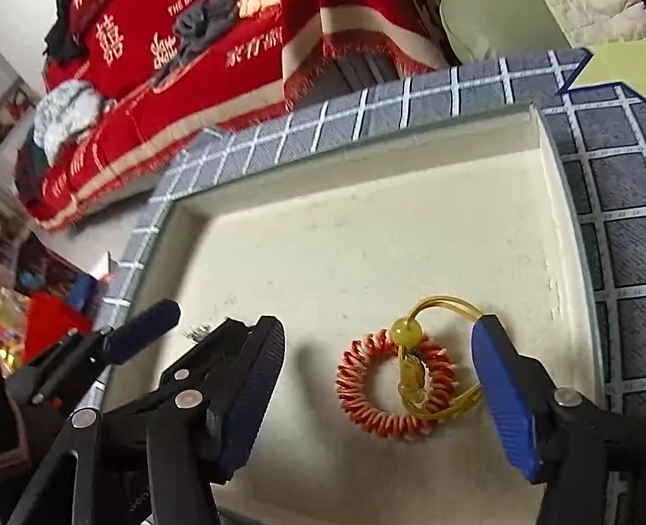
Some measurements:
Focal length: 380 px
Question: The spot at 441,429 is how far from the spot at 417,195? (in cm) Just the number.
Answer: 13.4

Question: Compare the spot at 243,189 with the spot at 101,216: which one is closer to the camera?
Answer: spot at 243,189

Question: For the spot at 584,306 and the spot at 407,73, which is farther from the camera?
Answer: spot at 407,73

